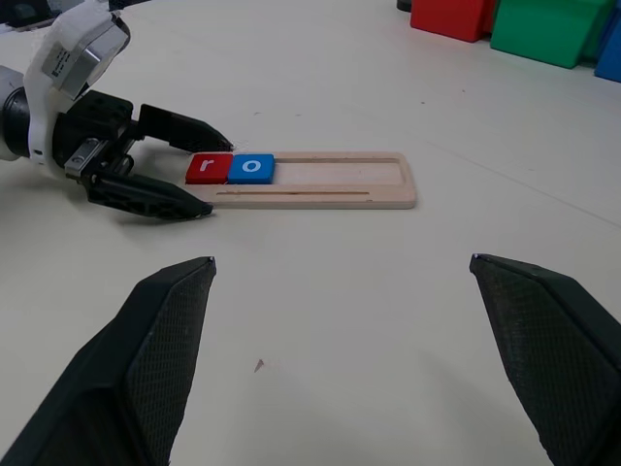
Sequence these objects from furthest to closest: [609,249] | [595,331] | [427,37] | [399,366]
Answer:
[427,37] > [609,249] > [399,366] > [595,331]

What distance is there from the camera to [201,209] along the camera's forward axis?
0.249 meters

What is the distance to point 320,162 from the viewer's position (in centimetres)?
29.4

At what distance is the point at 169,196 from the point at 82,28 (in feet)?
0.322

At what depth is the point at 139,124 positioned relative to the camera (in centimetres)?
28.5

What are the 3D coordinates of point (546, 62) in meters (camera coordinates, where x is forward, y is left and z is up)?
(0.455, -0.292, 0.206)

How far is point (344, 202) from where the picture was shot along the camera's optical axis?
0.847 feet

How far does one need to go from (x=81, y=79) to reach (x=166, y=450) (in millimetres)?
211

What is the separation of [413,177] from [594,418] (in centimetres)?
24.2

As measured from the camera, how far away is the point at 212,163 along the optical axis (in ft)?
0.929

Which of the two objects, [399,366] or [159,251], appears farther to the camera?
[159,251]

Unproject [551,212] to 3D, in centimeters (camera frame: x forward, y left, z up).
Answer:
(25.3, -16.5, 1.4)

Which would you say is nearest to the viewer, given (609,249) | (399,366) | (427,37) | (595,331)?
(595,331)

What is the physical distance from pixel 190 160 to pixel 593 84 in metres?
0.429

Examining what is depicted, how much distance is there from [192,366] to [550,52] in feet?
1.766

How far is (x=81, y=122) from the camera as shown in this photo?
0.238 metres

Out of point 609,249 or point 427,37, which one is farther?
point 427,37

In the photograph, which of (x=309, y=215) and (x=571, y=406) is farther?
(x=309, y=215)

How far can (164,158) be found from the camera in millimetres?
306

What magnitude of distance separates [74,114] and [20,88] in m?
0.039

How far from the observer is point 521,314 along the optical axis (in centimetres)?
8.1

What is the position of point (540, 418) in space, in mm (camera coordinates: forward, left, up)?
(73, -46, -36)

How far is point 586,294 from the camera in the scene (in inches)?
2.79
